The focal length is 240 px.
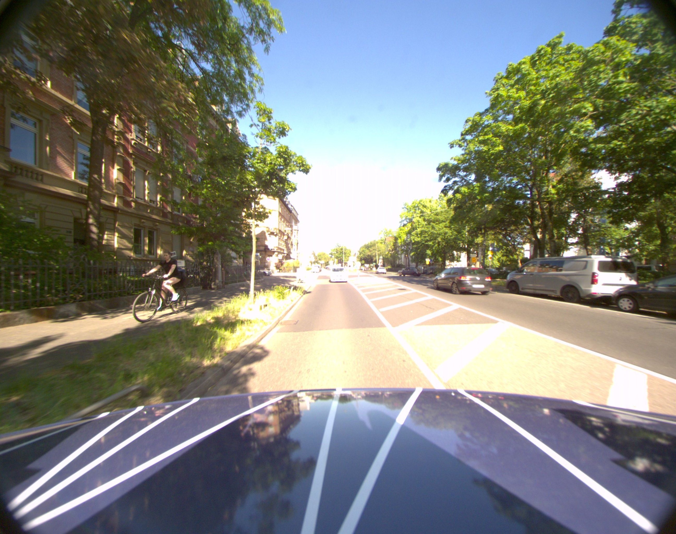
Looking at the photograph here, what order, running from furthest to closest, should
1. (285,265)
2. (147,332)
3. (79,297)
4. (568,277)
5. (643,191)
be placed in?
(285,265) > (643,191) > (568,277) > (79,297) > (147,332)

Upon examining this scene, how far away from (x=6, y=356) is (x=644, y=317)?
14.7m

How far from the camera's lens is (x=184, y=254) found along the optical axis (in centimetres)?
1869

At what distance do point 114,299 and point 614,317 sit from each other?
15.0 metres

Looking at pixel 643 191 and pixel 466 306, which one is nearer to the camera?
pixel 466 306

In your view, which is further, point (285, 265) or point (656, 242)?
point (285, 265)

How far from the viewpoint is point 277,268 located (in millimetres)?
47816

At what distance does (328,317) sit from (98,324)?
593 centimetres

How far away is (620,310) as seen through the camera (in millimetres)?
8296

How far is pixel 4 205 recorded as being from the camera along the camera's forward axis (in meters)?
7.10

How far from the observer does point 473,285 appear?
11.1 metres

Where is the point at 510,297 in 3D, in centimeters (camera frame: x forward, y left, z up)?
(1133, -815, -133)

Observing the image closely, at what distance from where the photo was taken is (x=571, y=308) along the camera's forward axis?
8.62 meters

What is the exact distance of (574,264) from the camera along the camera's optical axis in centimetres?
1013

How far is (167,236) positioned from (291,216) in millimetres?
48555

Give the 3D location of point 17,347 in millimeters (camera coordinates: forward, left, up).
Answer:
(4235, 5736, -1385)

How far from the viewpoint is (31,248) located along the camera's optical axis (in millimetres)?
6516

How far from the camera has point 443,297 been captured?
36.3 ft

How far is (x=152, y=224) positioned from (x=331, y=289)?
40.5 ft

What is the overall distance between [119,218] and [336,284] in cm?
1512

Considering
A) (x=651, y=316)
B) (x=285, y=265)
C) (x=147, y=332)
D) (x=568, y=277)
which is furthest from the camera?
(x=285, y=265)

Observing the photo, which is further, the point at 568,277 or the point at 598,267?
the point at 568,277

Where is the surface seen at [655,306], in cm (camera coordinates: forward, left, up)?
(726, -966, -113)
